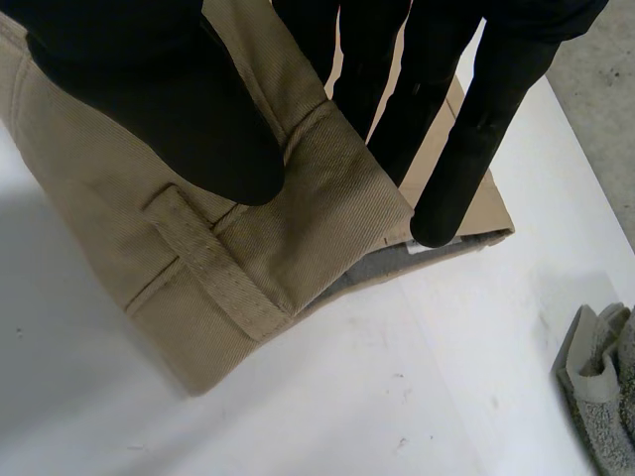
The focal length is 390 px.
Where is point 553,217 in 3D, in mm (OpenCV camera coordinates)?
(266, -19, 432)

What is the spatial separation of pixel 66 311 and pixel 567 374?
1.166 feet

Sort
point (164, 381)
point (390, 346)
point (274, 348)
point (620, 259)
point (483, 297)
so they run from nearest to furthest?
point (164, 381) < point (274, 348) < point (390, 346) < point (483, 297) < point (620, 259)

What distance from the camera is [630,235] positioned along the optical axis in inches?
23.56

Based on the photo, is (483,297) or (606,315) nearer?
(483,297)

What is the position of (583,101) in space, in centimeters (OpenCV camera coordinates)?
(41.5, -20.5, 59.5)

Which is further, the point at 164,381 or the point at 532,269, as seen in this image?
the point at 532,269

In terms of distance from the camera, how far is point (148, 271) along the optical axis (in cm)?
13.6

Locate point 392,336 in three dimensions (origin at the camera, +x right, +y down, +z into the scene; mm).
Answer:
(46, 60, 229)

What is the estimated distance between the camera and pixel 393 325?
0.23 m

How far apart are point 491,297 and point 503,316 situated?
0.02 metres

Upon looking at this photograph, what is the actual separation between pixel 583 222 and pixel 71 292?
0.56m

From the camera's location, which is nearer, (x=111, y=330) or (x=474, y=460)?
(x=111, y=330)

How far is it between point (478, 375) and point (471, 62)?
33.7 centimetres

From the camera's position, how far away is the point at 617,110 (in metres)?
0.57

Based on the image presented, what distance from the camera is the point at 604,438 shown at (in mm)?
289

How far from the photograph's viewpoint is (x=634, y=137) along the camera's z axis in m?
0.56

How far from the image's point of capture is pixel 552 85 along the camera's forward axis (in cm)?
61.8

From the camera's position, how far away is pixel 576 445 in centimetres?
31.1

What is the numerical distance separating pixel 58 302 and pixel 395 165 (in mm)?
129

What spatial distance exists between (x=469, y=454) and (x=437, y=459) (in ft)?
0.10

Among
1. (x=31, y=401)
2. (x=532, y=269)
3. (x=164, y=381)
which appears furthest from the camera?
(x=532, y=269)

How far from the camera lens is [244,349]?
13.9 cm
